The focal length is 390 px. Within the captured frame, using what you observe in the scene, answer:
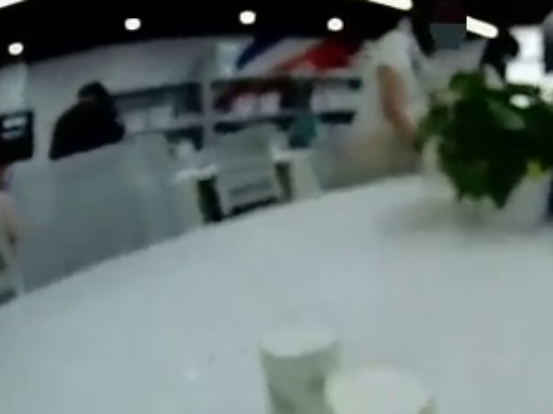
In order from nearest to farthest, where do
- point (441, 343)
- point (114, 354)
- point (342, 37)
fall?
point (441, 343), point (114, 354), point (342, 37)

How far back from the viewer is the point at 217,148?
2.838 m

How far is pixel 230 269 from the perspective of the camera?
641 mm

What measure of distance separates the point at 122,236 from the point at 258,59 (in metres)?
4.995

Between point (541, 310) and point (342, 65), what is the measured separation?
20.201 ft

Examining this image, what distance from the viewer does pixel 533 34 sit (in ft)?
14.796

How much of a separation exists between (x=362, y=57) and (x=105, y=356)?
6.347 meters

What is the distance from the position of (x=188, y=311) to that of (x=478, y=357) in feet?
1.197

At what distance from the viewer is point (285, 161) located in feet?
10.043

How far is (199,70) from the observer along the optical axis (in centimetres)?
504.8

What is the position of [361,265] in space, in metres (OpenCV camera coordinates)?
(0.123, 0.086, 0.558)

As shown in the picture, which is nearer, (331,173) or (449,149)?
(449,149)

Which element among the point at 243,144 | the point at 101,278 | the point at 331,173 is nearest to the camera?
the point at 101,278

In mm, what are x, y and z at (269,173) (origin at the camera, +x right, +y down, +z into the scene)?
(-63, -246, 2970)

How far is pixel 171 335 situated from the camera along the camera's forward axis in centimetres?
44.2

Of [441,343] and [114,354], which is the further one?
[114,354]

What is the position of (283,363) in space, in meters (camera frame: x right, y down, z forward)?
(0.001, 0.086, 0.211)

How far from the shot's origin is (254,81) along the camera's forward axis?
17.629ft

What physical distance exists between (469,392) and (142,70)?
17.158ft

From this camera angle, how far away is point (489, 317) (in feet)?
1.137

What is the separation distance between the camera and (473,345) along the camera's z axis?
1.004 ft

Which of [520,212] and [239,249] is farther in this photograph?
[239,249]

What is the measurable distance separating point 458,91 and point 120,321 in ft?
2.092
